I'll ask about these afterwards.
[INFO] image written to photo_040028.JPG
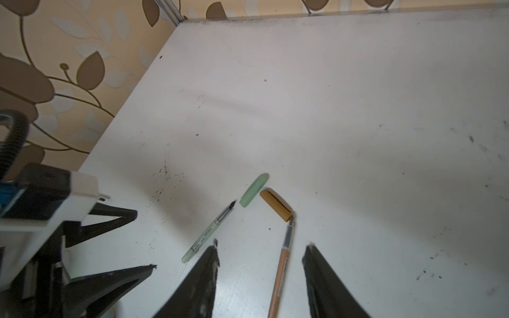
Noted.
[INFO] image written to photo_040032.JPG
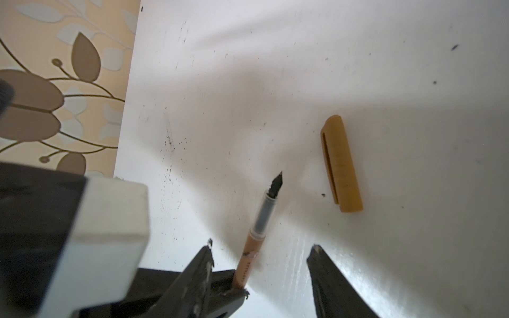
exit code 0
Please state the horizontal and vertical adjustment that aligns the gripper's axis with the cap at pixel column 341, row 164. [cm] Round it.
Slide 5 cm to the right and 3 cm up.
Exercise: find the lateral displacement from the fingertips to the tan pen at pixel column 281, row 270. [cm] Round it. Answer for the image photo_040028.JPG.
My estimate is 3 cm to the right.
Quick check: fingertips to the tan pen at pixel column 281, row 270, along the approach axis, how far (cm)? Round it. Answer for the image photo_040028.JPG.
Roughly 8 cm.
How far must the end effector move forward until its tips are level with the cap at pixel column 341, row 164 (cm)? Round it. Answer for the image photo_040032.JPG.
3 cm ahead.
